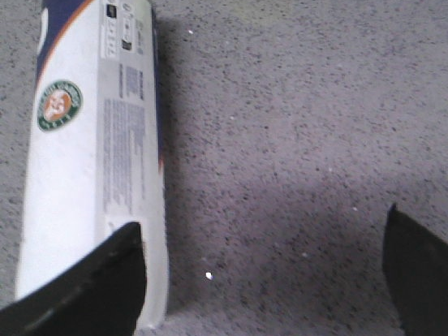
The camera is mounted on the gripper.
To grasp the can @ (94, 180), the jaws have to slide left.
Moving straight along its axis, the tool tip reaches the level of the can @ (94, 180) after 9 centimetres.
